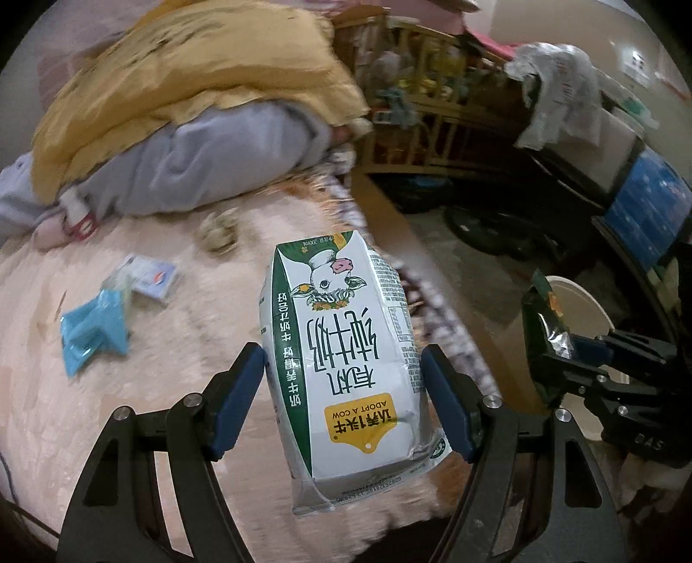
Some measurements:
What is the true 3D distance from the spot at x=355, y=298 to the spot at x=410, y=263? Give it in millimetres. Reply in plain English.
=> I'd say 215 mm.
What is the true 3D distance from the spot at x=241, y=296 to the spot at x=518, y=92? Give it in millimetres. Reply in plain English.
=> I'd say 1378 mm.
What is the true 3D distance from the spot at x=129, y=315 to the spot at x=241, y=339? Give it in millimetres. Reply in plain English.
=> I'd say 153 mm.
